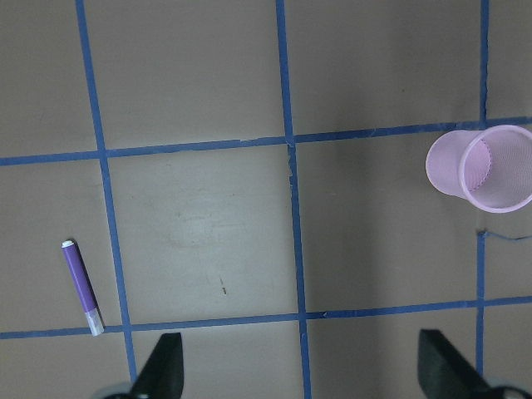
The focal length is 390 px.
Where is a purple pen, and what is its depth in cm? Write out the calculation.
Pixel: (82, 286)
Opposite edges: (67, 240), (99, 333)
Span in pixels = √((99 - 67)² + (333 - 240)²) = 98 px
Actual span ≈ 13.3 cm
Distance = focal length × actual span / span in pixels = 390 × 13.3 / 98 = 52.9 cm
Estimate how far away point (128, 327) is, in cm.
53.0
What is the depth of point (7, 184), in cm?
49.8
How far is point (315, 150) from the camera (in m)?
0.488
